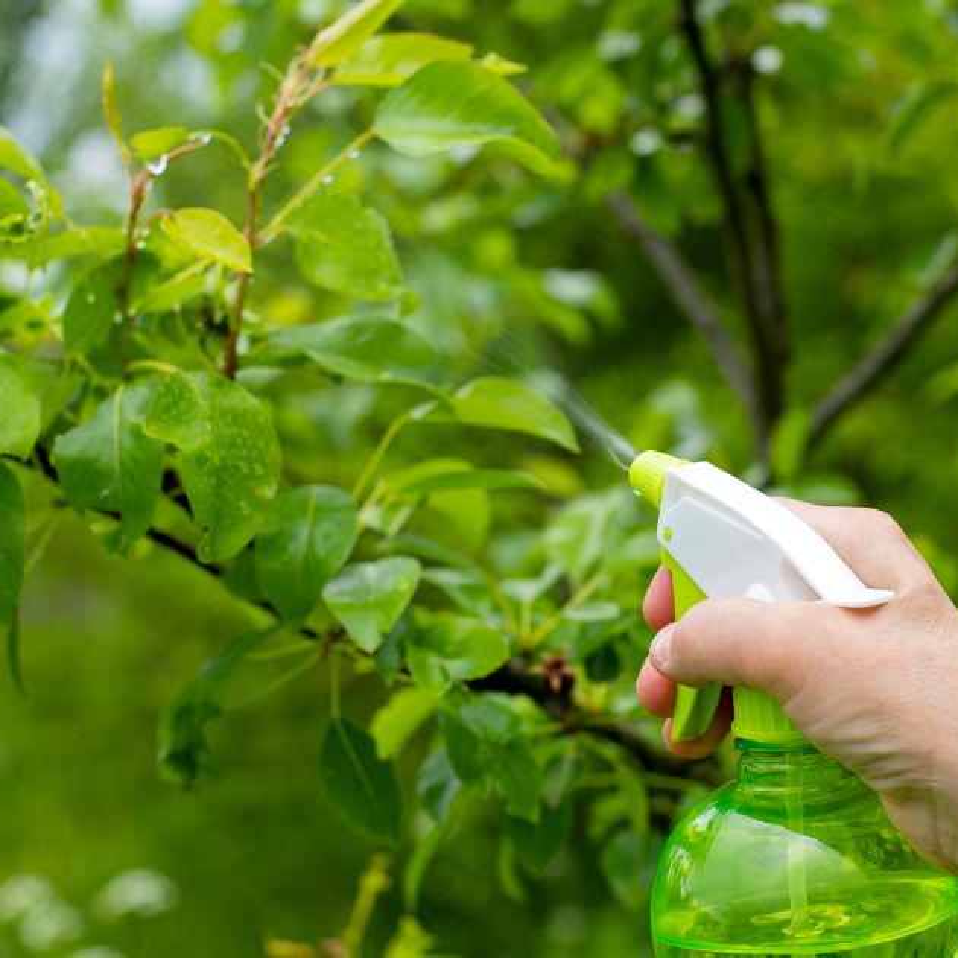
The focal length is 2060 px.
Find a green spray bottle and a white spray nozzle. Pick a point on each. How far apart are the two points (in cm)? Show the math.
Green spray bottle: at (783, 786), depth ≈ 62.6 cm
White spray nozzle: at (751, 543), depth ≈ 60.0 cm
Gap in the image plane ≈ 7.6 cm
Depth gap = 62.6 - 60.0 = 2.6 cm
Straight-line distance = √(gap in the image plane² + depth gap²) = √(7.6² + 2.6²) = 8.0 cm
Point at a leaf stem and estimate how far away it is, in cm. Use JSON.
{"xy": [254, 187], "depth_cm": 67.2}
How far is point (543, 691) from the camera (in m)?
0.751
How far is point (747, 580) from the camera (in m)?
0.605
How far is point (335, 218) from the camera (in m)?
0.679
